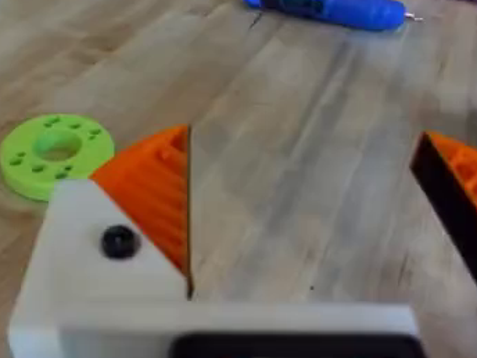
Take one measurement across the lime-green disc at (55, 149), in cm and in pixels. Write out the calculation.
Real size ≈ 8.8 cm
Edges: (5, 178), (99, 125)
Size in pixels = √((99 − 5)² + (178 − 125)²) = 108 px
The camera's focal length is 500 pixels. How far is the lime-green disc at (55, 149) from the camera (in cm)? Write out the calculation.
Depth = focal length × real size / size in pixels = 500 × 8.8 / 108 = 40.7 cm
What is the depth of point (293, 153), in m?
0.453
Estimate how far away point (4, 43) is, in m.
0.566
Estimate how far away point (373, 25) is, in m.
0.646
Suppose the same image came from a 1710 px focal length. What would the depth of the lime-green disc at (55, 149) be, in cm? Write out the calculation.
Depth = focal length × real size / size in pixels = 1710 × 8.8 / 108 = 139.3 cm
